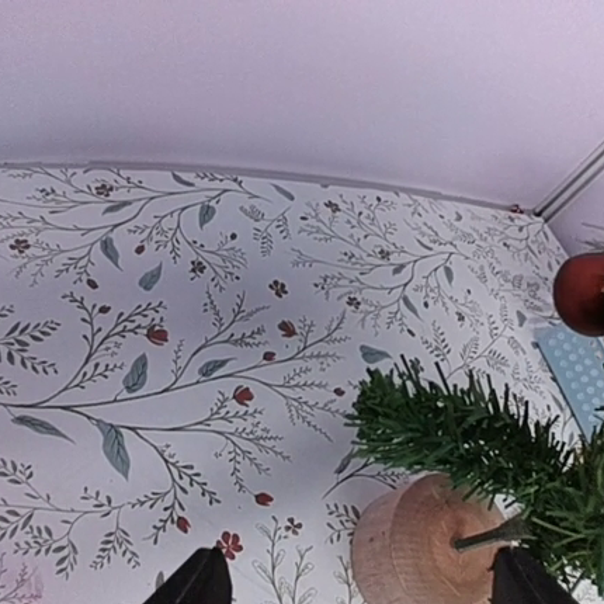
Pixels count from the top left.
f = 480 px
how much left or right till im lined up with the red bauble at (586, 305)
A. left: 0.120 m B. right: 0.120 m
B.
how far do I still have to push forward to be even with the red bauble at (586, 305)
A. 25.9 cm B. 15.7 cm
B.
